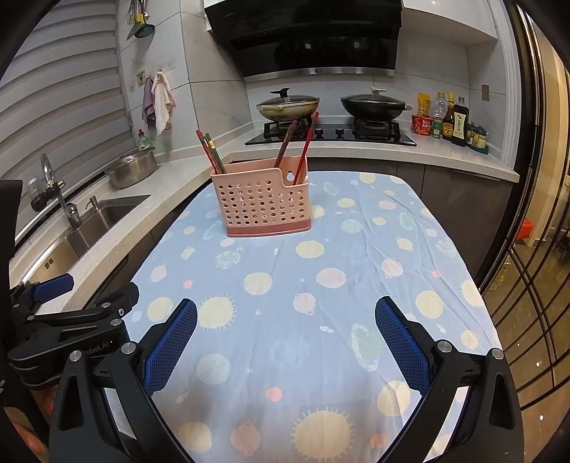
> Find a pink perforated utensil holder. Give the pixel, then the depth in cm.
column 264, row 203, 42.0 centimetres
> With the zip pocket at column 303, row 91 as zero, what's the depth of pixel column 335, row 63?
can't see any zip pocket
